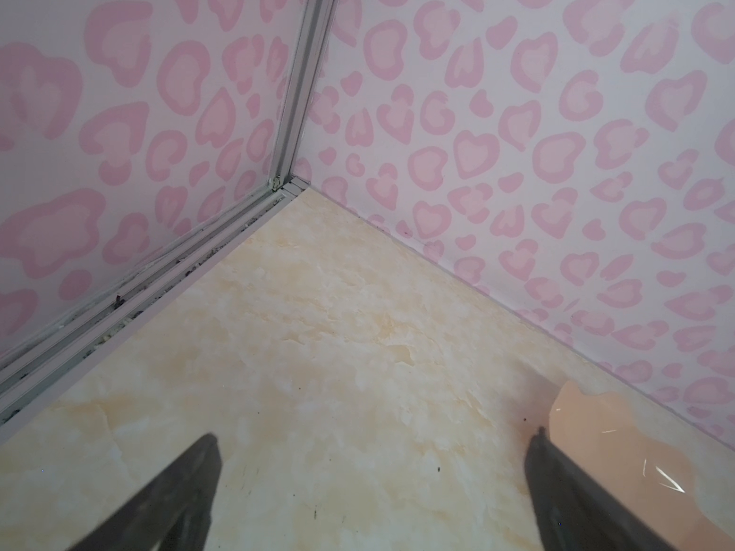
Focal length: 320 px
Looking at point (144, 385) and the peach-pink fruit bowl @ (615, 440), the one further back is the peach-pink fruit bowl @ (615, 440).
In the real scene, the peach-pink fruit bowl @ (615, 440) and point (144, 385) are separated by 58 cm, point to point.
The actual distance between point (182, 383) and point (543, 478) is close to 31 cm.
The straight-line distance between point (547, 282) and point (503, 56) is 36 cm.
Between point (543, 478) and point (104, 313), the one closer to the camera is point (543, 478).
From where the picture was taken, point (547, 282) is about 59 cm away.
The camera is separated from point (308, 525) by 27 cm.
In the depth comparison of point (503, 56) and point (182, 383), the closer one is point (182, 383).
